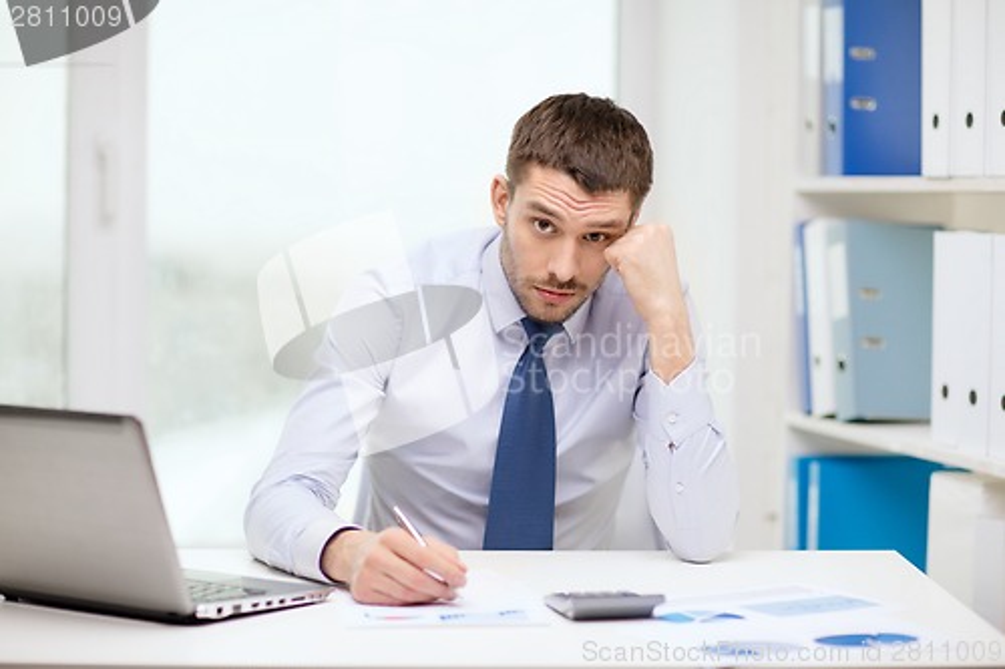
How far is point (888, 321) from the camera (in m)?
2.670
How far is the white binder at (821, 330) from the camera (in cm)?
272.7
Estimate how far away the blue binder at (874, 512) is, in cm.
270.5
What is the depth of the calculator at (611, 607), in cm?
147.9
